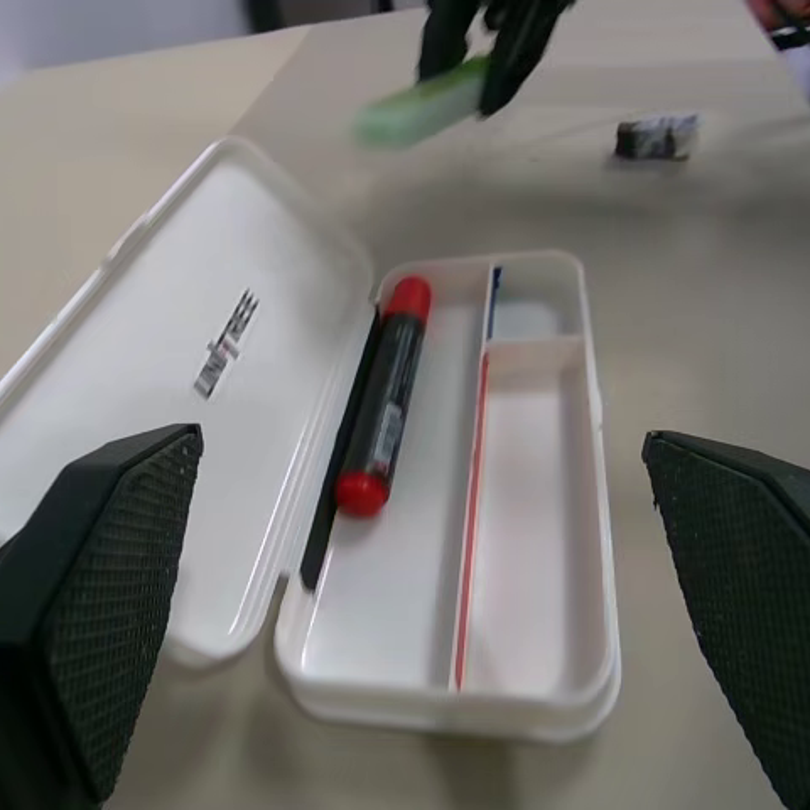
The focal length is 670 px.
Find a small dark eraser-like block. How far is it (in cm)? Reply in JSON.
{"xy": [648, 139], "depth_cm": 34.3}
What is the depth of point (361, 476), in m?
0.200
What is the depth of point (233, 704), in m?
0.173
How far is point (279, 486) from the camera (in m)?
0.199
